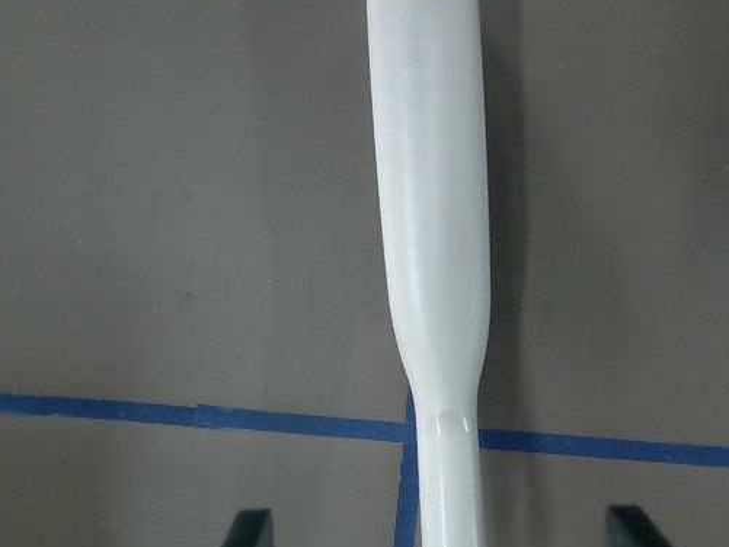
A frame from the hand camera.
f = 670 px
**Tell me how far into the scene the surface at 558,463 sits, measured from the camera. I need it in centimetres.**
30.9 centimetres

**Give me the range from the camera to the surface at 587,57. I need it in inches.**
10.9 inches

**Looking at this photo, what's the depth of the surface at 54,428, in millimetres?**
323 millimetres

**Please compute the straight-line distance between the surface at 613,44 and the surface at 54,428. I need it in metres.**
0.305 metres

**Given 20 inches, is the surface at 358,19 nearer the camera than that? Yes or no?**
yes

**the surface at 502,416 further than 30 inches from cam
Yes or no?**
no

